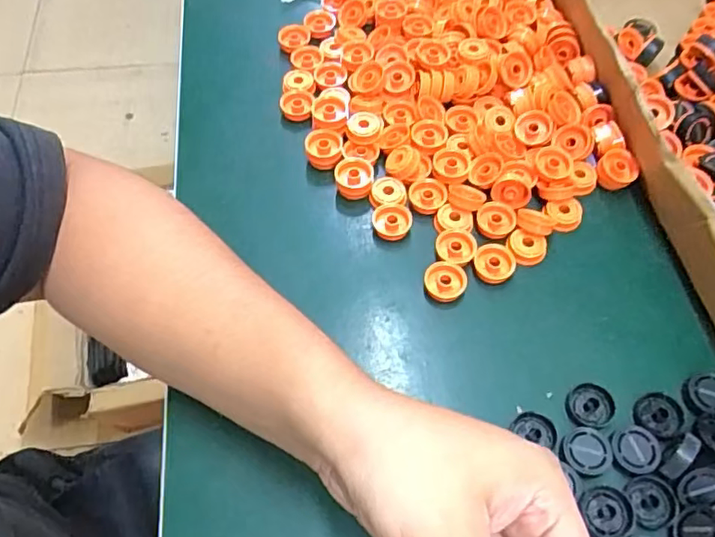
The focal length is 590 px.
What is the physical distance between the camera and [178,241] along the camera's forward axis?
0.31m

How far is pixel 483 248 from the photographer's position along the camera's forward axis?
1.244 feet

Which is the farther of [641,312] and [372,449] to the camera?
[641,312]

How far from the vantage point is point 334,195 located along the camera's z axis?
0.42 m

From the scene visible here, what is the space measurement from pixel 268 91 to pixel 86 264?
0.706 feet

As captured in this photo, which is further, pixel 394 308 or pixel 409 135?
pixel 409 135

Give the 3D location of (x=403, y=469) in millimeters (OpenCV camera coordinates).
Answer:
(18, 77, 225)

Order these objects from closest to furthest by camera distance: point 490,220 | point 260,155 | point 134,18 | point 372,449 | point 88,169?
point 372,449 < point 88,169 < point 490,220 < point 260,155 < point 134,18

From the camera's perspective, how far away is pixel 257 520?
30.8cm

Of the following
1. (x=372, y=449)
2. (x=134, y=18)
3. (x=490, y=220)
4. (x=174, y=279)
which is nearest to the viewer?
(x=372, y=449)

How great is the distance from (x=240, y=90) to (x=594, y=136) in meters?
0.26

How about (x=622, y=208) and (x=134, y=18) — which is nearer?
(x=622, y=208)

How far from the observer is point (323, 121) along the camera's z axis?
16.43 inches

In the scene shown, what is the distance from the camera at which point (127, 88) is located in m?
1.55

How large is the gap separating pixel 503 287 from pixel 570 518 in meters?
0.17

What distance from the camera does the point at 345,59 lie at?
45.8cm

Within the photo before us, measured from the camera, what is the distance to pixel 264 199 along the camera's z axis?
1.380 ft

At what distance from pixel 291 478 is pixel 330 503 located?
2.4 cm

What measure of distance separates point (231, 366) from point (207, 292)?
4.2 centimetres

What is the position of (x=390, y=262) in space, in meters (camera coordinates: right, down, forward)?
(0.021, -0.004, 0.386)

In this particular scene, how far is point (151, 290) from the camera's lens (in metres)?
0.29

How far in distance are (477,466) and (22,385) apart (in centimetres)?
126.4

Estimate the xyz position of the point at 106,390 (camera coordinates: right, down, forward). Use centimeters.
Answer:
(-39.8, 19.3, 93.7)
